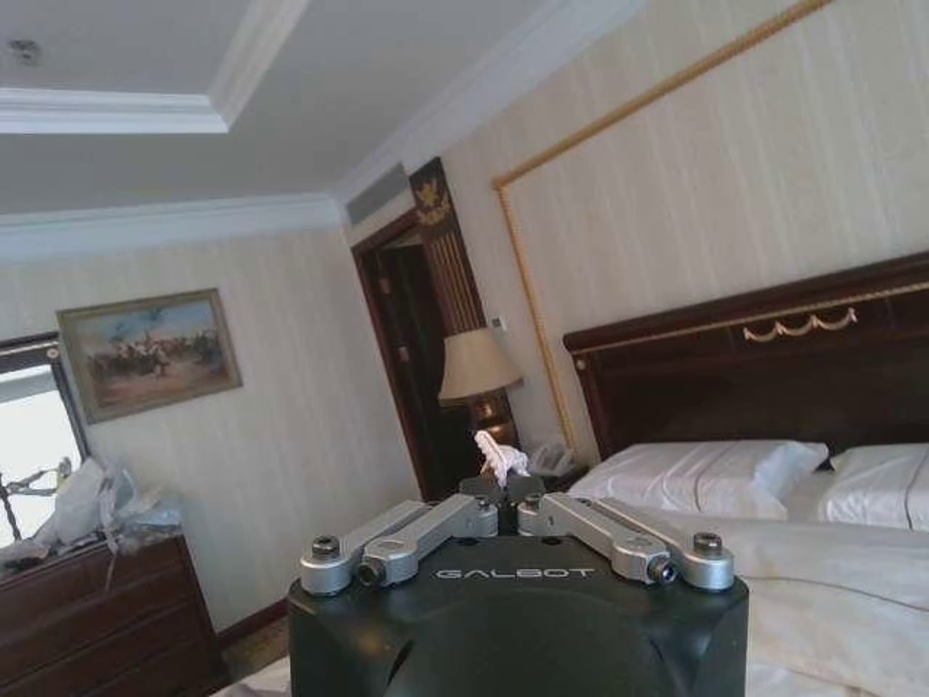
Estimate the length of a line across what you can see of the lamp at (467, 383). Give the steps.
Actual size ≈ 31.7 cm
Endpoints: (444, 382), (507, 386)
Size in the image = √((507 - 444)² + (386 - 382)²) = 63 px
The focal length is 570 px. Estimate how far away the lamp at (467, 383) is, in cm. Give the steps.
Depth = focal length × actual size / size in the image = 570 × 31.7 / 63 = 286.8 cm
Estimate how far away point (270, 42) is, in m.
2.054
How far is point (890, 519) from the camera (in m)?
1.356
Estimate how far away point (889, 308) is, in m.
1.649
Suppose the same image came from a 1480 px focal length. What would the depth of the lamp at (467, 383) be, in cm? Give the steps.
Depth = focal length × actual size / size in the image = 1480 × 31.7 / 63 = 744.7 cm
